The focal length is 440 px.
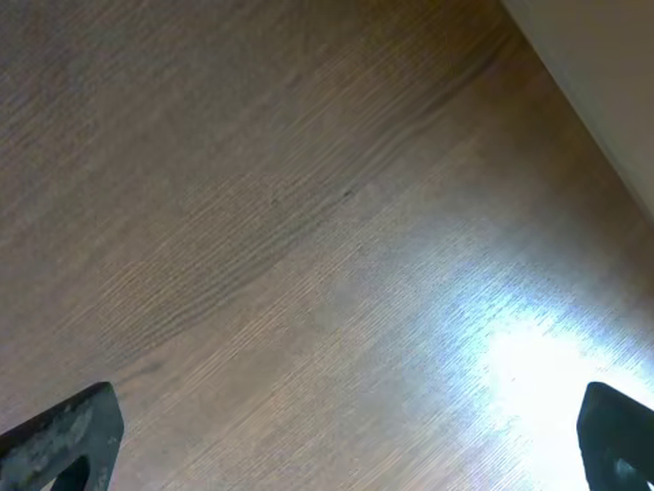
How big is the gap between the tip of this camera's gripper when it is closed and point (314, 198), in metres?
0.250

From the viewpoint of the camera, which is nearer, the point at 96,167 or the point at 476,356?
the point at 96,167

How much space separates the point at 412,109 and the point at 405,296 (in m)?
0.145

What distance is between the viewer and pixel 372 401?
36.0cm

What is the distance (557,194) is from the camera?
0.353 metres

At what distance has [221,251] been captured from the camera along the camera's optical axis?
0.333 meters

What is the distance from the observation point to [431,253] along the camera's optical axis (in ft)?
1.144

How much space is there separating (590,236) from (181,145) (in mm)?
335

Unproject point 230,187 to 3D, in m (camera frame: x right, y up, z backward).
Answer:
(-0.069, 0.042, -0.327)

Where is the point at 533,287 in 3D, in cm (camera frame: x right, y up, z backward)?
(17.4, -3.5, -36.1)

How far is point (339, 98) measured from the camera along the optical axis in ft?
1.072

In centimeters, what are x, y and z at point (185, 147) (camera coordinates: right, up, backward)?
(-10.0, 6.9, -32.1)

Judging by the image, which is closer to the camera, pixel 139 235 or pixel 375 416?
pixel 139 235

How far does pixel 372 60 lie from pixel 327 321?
0.657 feet

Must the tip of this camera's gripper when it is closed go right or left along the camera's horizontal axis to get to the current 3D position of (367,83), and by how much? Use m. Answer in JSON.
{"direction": "right", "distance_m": 0.024}

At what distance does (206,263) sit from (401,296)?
0.152 metres

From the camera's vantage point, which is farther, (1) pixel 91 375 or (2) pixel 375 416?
(2) pixel 375 416

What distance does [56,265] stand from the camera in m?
0.323

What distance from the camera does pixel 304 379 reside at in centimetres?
35.2

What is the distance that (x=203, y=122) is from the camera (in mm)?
320

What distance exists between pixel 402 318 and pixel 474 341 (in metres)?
0.067

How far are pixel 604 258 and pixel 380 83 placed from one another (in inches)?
9.47

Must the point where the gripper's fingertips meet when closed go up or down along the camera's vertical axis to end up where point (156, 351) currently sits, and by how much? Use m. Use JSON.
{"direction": "down", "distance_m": 0.044}

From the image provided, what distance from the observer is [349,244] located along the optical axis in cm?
34.1

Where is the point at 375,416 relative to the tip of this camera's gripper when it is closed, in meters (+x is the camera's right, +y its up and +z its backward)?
(0.034, -0.106, -0.268)
